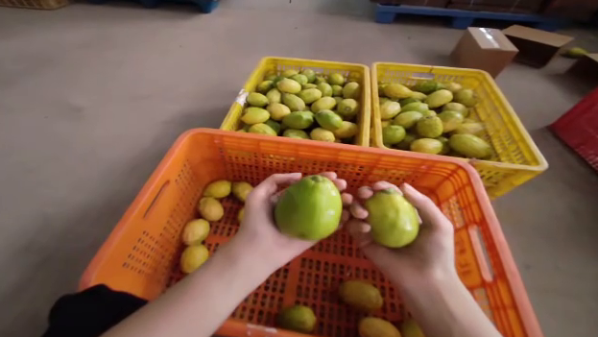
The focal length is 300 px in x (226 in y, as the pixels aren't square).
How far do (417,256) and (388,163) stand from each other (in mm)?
405

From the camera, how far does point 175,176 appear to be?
633 mm

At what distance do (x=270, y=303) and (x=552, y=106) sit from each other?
5.826ft

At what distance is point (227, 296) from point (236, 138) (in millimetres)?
439

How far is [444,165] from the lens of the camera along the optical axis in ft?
2.177

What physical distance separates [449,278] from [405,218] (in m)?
0.070

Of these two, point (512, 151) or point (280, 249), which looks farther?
point (512, 151)

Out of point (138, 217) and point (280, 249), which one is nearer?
point (280, 249)

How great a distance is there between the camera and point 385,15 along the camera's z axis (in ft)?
5.607

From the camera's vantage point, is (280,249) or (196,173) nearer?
(280,249)

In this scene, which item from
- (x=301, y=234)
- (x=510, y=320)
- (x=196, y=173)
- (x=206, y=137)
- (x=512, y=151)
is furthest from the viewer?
(x=512, y=151)

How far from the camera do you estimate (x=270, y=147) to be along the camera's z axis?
26.23 inches

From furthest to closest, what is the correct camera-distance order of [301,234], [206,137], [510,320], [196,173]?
[196,173] > [206,137] > [510,320] > [301,234]

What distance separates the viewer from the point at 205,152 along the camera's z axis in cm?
75.1

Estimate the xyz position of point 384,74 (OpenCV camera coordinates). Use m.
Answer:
(0.290, -0.429, 1.010)

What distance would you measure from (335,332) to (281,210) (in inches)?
22.70

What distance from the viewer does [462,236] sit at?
0.645m

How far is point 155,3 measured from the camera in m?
1.677

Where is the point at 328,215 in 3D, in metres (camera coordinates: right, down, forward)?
(0.024, 0.052, 0.289)

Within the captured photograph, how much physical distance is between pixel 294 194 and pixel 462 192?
1.600 ft

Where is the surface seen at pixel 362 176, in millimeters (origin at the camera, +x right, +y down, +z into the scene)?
(143, 17, 749)

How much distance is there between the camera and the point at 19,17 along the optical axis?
5.334 ft

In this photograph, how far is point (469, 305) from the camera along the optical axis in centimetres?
29.4
